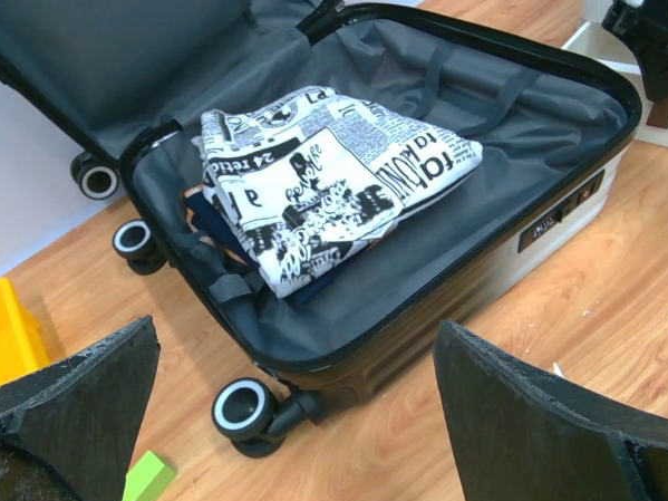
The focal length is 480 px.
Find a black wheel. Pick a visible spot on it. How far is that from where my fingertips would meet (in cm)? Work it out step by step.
Where the fingertips would meet: pixel (295, 329), depth ≈ 14.9 cm
Black wheel: pixel (243, 404), depth ≈ 41.3 cm
Forward = object depth − fingertip depth = 41.3 − 14.9 = 26.4 cm
Right of the fingertips ≈ -4.7 cm
Down from the fingertips ≈ 9.5 cm
Total distance = √(forward² + right² + down²) = √(26.4² + (-4.7)² + 9.5²) = 28.4 cm
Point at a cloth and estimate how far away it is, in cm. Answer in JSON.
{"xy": [325, 166], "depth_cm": 48.3}
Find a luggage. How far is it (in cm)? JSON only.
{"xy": [122, 66], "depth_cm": 55.0}
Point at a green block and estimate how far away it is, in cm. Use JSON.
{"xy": [151, 474], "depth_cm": 41.5}
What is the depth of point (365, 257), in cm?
48.1
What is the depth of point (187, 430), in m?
0.46
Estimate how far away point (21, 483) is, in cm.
7.5
